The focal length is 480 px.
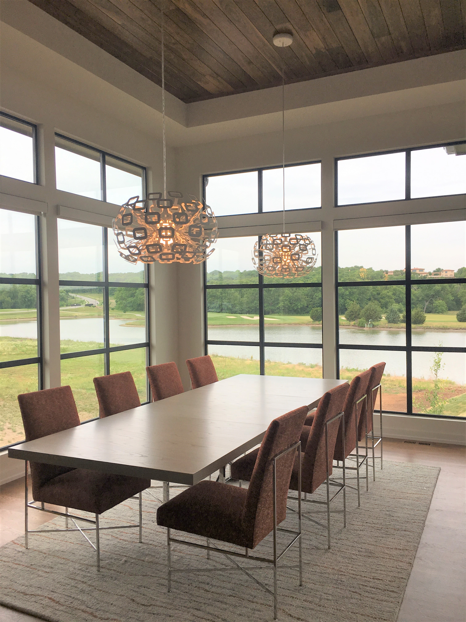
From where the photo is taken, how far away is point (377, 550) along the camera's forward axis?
3023 millimetres

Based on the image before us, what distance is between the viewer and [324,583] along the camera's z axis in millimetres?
2670

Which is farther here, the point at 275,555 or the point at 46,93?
the point at 46,93

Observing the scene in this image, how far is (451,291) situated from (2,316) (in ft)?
15.5

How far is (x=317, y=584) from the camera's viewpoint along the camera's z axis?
105 inches

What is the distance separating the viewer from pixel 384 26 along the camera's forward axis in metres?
4.40

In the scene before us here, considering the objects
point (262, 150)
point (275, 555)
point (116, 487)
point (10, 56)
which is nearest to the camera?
point (275, 555)

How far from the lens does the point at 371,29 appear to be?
4.44 meters

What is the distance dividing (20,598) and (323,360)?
4229 millimetres

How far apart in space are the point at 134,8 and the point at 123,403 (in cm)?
333

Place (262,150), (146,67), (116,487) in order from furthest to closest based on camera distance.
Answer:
(262,150) > (146,67) > (116,487)

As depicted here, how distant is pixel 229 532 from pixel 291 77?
4904 mm

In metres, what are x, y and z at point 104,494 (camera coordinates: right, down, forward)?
(-0.75, 1.06, 2.77)

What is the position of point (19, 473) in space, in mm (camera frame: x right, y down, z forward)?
(-2001, 1520, 4484)

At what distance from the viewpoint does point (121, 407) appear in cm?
379

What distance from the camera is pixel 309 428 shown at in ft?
12.8

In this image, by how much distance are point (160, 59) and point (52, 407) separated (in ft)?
12.3

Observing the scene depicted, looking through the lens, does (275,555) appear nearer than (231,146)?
Yes

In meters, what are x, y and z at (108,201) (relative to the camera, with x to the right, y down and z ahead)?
(-1.47, -1.30, 5.68)

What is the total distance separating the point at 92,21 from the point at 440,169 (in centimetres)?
392

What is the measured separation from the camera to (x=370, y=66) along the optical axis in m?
5.13

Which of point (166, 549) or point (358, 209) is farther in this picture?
point (358, 209)

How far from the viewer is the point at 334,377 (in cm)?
595
